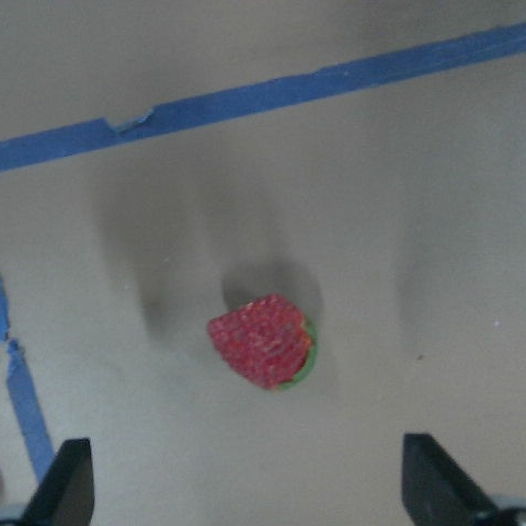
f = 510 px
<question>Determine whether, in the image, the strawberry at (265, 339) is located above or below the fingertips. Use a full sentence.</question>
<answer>The strawberry at (265, 339) appears above the fingertips in the image.</answer>
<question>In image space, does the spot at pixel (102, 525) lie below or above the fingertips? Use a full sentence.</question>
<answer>In the camera image, the spot at pixel (102, 525) is below the fingertips.</answer>
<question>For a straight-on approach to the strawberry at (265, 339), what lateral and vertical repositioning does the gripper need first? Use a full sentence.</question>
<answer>Lining up the fingers on the strawberry at (265, 339) means moving them 0.7cm right and 3.3cm up.</answer>
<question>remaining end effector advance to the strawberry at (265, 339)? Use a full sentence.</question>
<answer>In the gripper's forward direction, the gap from the tips to the strawberry at (265, 339) measures 0.9cm.</answer>
